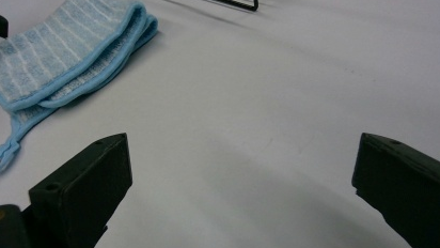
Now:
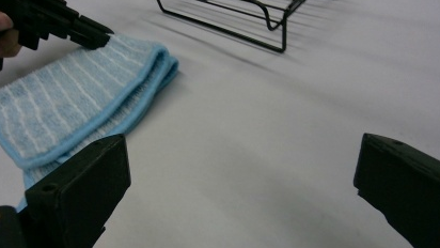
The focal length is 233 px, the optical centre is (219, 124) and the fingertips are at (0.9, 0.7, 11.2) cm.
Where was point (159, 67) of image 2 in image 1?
[137, 24]
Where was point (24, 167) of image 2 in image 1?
[9, 109]
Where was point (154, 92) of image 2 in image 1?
[132, 46]
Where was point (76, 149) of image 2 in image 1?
[57, 94]
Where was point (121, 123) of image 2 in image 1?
[100, 73]
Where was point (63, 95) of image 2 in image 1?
[48, 51]
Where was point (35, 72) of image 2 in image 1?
[24, 32]
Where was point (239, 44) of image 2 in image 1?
[213, 4]
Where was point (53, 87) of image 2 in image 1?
[41, 45]
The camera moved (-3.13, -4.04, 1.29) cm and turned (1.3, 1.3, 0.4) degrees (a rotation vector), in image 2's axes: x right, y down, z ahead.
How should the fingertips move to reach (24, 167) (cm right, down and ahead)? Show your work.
In image 1: (9, 109)
Lens distortion: small
Without the rotation = (9, 109) rotated by (-1.3, -1.3, -0.4) degrees = (-1, 116)
Parallax in y = 116 - 167 = -51 px
Pixels from centre = 116 - 124 = -8 px
Depth = (focal length * move down - pixels from centre * move ahead) / parallax = (233 * (-4.04) - (-8) * 1.29) / (-51) = (-941.32 - (-10.32)) / (-51) = -931 / (-51) = 18.3 cm
Right of the camera ~ -15.5 cm
Down from the camera ~ 3.4 cm
From the fingertips = (right, down, depth) - fingertips = (-15.5, 3.4, 18.3) - (0.9, 0.7, 11.2) = (-16.4, 2.7, 7.1) cm
Would closing now pinch that exact spot? no
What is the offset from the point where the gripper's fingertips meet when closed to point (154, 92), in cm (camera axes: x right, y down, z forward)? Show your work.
In image 1: (132, 46)
Lens distortion: small
Without the rotation = (132, 46) rotated by (-1.3, -1.3, -0.4) degrees = (126, 52)
Parallax in y = 52 - 92 = -40 px
Pixels from centre = 52 - 124 = -72 px
Depth = (focal length * move down - pixels from centre * move ahead) / parallax = (233 * (-4.04) - (-72) * 1.29) / (-40) = (-941.32 - (-92.88)) / (-40) = -848.44 / (-40) = 21.2 cm
Right of the camera = (x - centre x) * depth / focal length = (154 - 219) * 21.2 / 233 = -5.9 cm
Down from the camera = (y - centre y) * depth / focal length = (92 - 124) * 21.2 / 233 = -2.9 cm
From the fingertips = (right, down, depth) - fingertips = (-5.9, -2.9, 21.2) - (0.9, 0.7, 11.2) = (-6.8, -3.6, 10.0) cm
Would closing now pinch that exact spot? no
